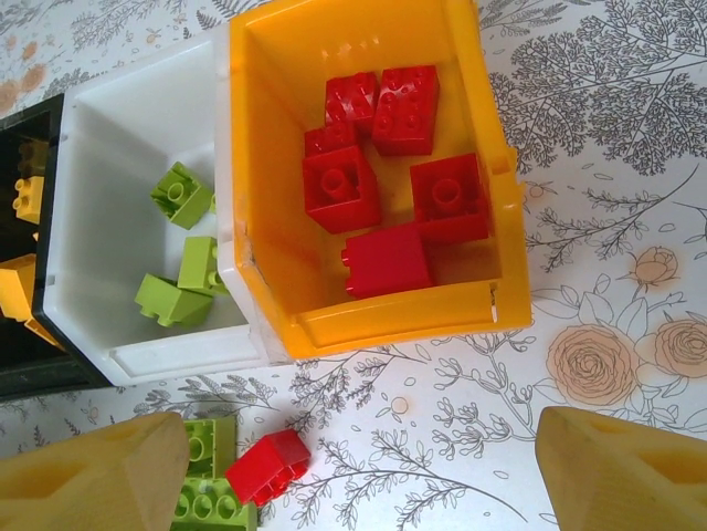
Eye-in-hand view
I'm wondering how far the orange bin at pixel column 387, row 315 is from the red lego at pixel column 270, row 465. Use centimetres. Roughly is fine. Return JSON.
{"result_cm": 10}
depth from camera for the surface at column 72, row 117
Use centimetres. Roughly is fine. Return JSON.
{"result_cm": 26}
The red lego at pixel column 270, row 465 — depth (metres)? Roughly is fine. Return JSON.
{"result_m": 0.22}
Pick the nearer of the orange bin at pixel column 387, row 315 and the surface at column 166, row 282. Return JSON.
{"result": "orange bin at pixel column 387, row 315"}
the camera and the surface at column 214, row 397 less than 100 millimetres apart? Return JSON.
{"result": false}
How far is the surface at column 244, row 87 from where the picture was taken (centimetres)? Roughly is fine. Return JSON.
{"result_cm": 21}
